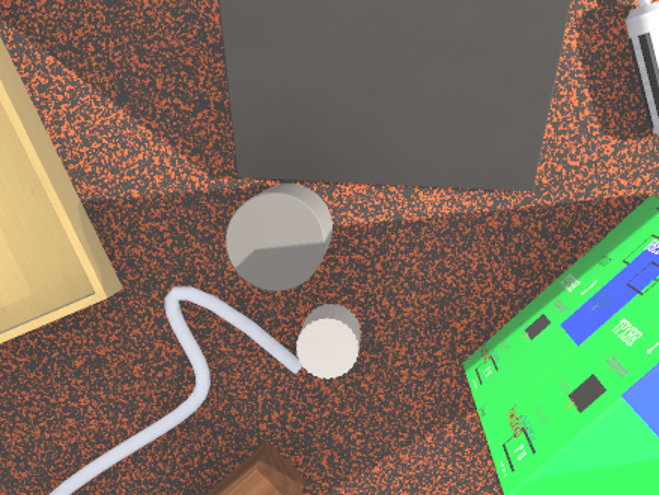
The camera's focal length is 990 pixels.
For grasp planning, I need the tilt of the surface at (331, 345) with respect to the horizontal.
0 degrees
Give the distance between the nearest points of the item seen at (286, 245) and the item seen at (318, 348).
17 millimetres
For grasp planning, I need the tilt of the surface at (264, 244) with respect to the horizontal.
0 degrees
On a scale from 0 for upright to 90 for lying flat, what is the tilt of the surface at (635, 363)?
0 degrees
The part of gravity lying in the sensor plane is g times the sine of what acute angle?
8 degrees
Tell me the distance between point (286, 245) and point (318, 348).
49 millimetres
